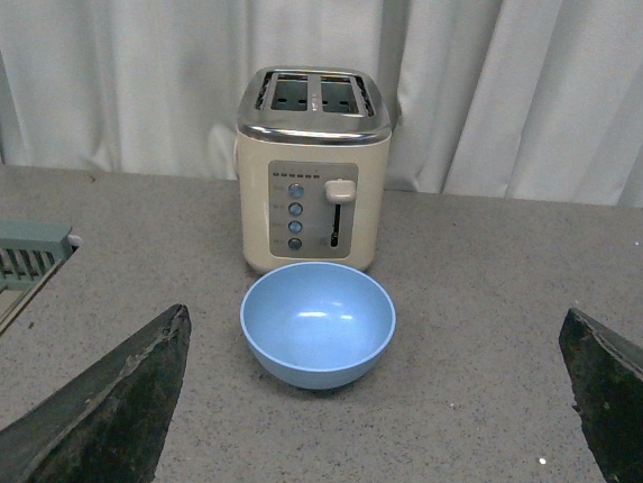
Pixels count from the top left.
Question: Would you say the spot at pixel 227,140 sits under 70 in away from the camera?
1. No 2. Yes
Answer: 2.

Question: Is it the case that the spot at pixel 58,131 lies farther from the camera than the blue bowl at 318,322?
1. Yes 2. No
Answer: 1.

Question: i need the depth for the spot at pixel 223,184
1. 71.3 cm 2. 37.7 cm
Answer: 1.

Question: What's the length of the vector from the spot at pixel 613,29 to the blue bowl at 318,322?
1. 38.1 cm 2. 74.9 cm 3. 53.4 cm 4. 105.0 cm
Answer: 3.

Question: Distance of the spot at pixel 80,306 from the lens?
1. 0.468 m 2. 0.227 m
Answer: 1.

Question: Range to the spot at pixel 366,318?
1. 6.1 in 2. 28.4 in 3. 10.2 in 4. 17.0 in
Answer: 4.

